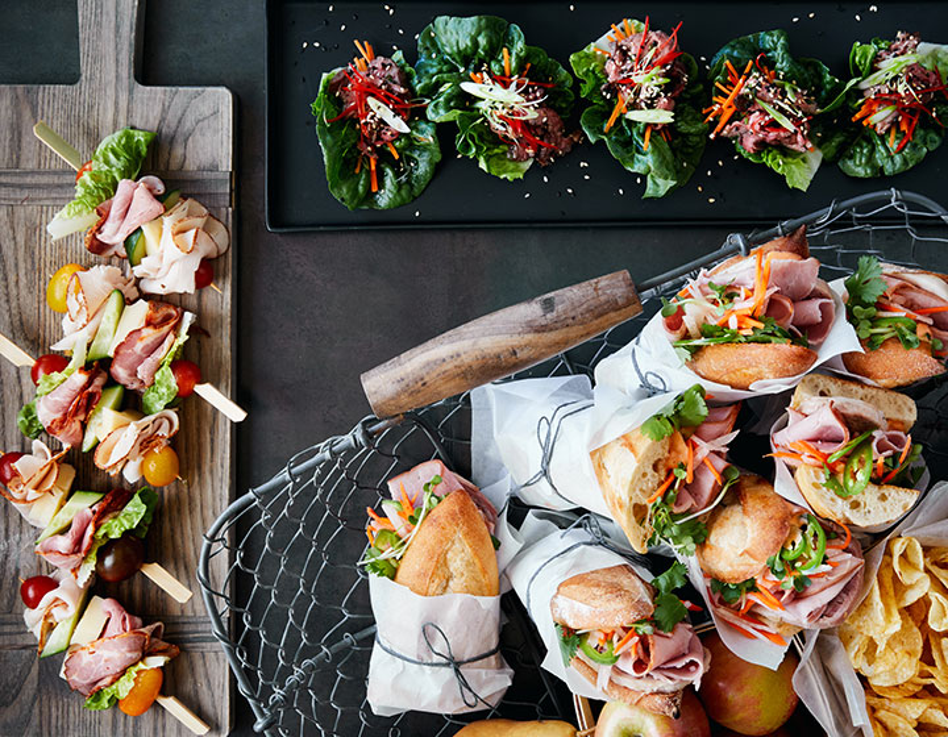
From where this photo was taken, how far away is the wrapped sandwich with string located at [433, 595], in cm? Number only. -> 54.1
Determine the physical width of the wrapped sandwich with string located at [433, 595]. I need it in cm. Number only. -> 6.4
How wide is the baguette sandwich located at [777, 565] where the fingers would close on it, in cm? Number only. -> 7.5
